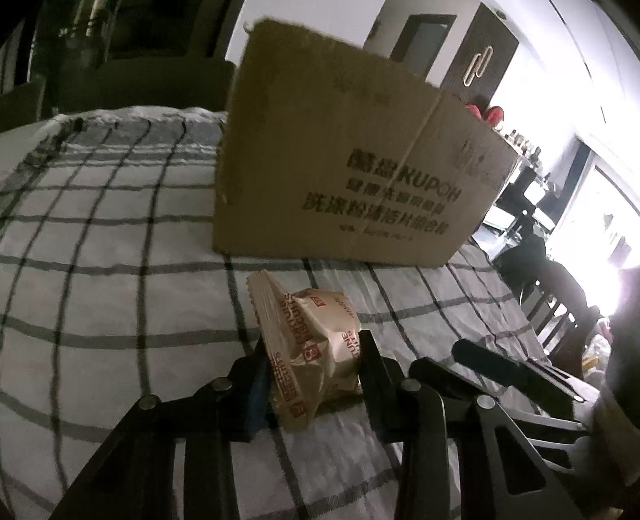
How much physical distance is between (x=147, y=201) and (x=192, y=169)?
75 millimetres

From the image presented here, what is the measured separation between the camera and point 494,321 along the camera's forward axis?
23.8 centimetres

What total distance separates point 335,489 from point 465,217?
22.5 centimetres

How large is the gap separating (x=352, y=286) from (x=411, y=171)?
0.096 metres

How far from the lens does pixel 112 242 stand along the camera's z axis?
144 mm

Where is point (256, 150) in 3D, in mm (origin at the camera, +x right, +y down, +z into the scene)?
(-32, -56, 121)

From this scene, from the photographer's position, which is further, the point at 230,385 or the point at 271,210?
the point at 271,210

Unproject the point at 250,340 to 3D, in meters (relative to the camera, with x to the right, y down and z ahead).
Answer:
(-0.039, 0.045, 0.137)

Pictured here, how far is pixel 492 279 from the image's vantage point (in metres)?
0.300

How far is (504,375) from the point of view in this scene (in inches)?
4.96

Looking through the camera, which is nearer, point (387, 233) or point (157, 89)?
point (387, 233)

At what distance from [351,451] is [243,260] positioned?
0.464 ft

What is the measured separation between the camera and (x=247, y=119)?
107mm

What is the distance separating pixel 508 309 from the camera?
0.875ft

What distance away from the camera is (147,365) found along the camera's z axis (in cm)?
10.3

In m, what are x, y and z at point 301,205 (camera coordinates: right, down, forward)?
(-0.011, -0.034, 0.155)

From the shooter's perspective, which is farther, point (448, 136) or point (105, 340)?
point (448, 136)

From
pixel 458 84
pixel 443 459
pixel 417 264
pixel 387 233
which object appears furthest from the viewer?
pixel 458 84

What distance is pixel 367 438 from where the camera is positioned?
4.55 inches

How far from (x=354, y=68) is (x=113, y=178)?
0.243 metres

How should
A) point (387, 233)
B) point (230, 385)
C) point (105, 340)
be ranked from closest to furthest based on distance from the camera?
point (230, 385) < point (105, 340) < point (387, 233)

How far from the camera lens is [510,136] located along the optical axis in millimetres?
2114
